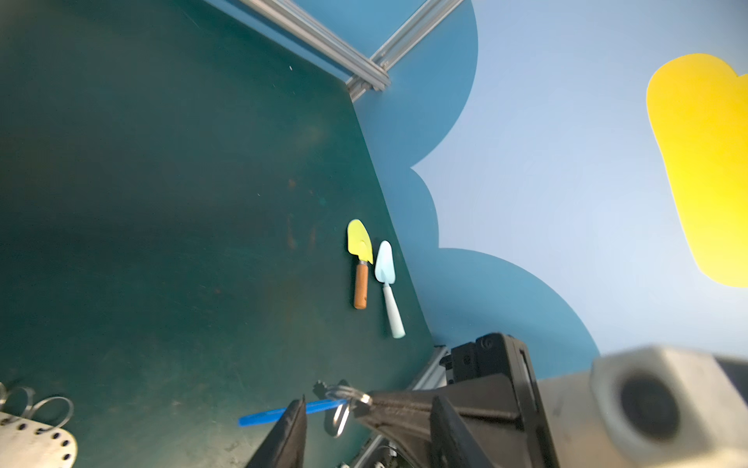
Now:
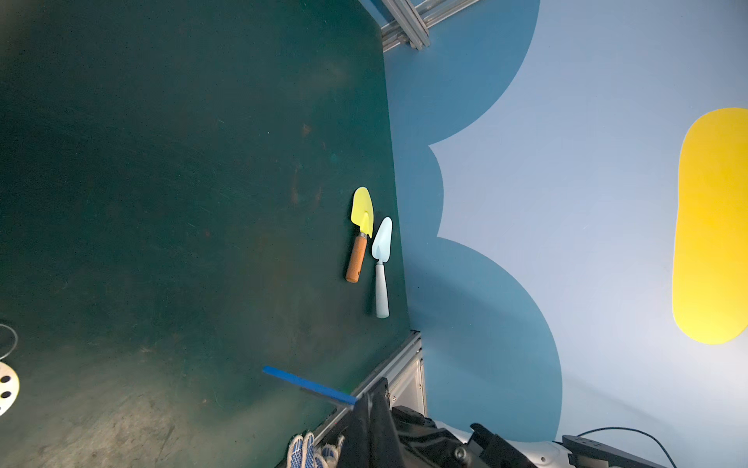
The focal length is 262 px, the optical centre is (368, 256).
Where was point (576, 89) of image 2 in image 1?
[529, 82]
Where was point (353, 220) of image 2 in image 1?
[351, 251]
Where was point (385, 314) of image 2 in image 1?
[400, 333]
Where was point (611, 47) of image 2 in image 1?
[548, 39]
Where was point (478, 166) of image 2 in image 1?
[460, 173]
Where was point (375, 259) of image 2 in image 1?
[381, 283]
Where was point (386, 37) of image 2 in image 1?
[352, 88]
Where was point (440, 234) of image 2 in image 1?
[441, 245]
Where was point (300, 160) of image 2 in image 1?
[290, 209]
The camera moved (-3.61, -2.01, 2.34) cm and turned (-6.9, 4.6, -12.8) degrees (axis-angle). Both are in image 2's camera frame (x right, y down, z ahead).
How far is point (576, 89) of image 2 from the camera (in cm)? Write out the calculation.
Match in image 1: (529, 82)
Lens distortion: small, but non-square pixels can throw off triangulation
Estimated depth ≈ 49.1 cm
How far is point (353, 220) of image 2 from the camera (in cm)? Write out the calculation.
Match in image 1: (351, 251)
Lens distortion: small
Without the rotation = (351, 251) rotated by (6.9, -4.6, 12.8) degrees = (335, 213)
Disparity in x = 335 - 353 = -18 px
Pixels from centre = 335 - 368 = -33 px
Depth = (focal length · move right - pixels from centre · move ahead) / disparity = (262 · (-3.61) - (-33) · 2.34) / (-18) = (-945.82 - (-77.22)) / (-18) = -868.6 / (-18) = 48.3 cm
